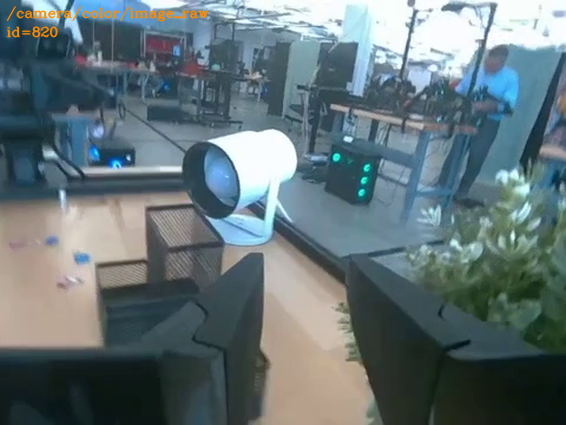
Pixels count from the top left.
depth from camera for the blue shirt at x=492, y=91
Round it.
~3.4 metres
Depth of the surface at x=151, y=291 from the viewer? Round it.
~0.4 metres
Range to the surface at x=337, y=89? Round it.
~3.9 metres
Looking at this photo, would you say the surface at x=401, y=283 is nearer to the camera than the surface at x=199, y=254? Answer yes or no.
Yes
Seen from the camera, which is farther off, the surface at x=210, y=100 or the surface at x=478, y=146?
The surface at x=210, y=100
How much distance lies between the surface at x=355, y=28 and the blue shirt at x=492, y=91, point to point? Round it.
~1.4 metres
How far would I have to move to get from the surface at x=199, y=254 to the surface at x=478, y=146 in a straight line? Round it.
~3.7 metres
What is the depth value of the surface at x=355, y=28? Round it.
~3.7 metres
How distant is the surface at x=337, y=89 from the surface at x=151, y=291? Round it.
~3.8 metres
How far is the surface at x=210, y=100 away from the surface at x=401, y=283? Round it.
~4.6 metres
